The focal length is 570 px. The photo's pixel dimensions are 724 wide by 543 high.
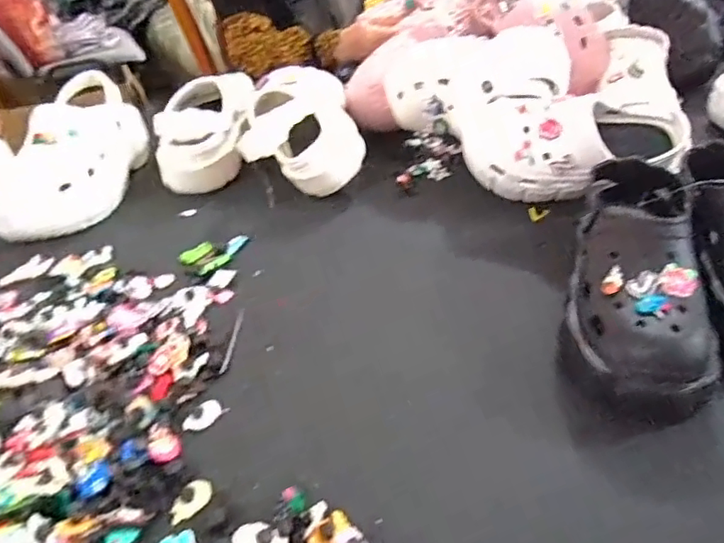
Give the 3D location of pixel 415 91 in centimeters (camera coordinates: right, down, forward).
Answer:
(6.9, -23.0, 70.4)

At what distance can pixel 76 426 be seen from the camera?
18.97 inches

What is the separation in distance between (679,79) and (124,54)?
2.004 meters

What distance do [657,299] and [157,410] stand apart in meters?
0.401

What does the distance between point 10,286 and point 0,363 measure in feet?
0.414

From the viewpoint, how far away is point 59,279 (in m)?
0.649

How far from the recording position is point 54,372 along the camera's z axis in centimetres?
54.3

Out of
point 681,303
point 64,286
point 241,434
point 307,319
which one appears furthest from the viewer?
point 64,286

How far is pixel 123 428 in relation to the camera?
19.20 inches

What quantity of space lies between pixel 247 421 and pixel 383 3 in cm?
89.5

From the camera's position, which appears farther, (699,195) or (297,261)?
(297,261)

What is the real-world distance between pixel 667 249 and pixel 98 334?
49.6cm

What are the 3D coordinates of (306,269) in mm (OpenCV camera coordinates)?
(-56, -4, 623)

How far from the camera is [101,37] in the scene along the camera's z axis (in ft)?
7.116

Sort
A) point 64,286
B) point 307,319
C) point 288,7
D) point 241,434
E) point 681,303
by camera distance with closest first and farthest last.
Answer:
point 681,303 < point 241,434 < point 307,319 < point 64,286 < point 288,7

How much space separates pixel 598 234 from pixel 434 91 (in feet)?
1.049

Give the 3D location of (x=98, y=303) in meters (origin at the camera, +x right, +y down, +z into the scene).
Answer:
(-0.256, 0.027, 0.609)

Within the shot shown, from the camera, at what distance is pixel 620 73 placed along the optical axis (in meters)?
0.714

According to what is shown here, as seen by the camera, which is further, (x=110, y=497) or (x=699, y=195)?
(x=699, y=195)

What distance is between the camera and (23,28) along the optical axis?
2.053 m

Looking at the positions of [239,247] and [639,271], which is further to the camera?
[239,247]

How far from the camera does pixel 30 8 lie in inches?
80.64

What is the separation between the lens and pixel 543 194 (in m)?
0.629
